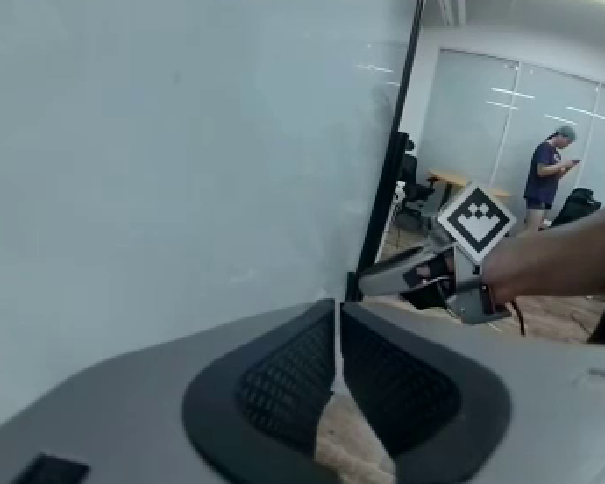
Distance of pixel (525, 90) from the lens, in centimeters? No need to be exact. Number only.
223

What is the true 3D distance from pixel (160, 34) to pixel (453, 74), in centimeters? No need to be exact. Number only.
377

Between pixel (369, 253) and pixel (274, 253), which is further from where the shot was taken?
pixel (369, 253)

